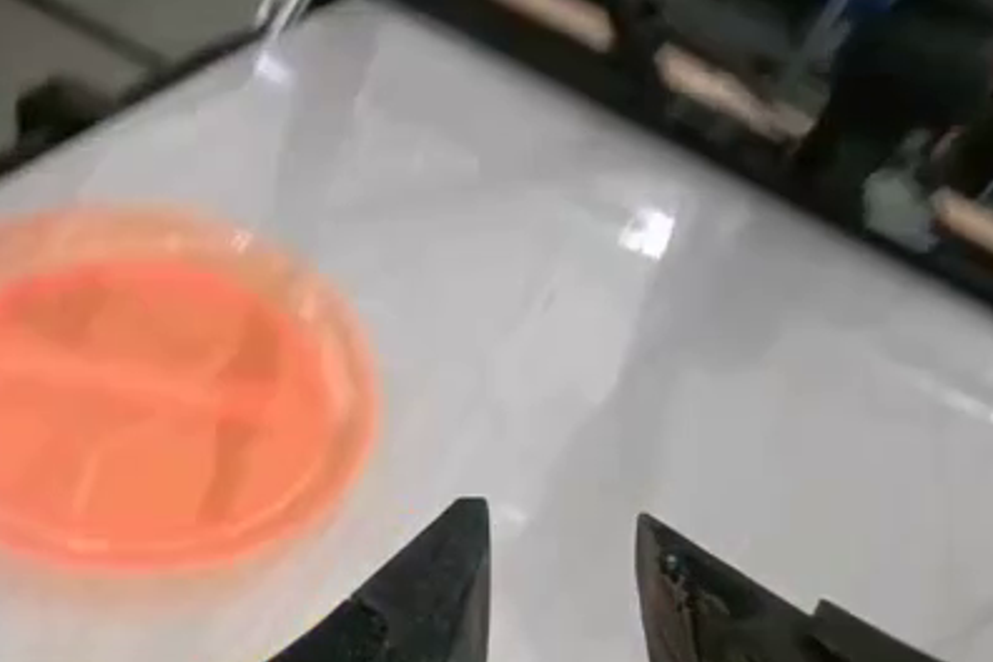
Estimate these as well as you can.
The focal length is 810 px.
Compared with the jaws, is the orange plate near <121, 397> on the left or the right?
left
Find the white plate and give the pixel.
can't see any white plate
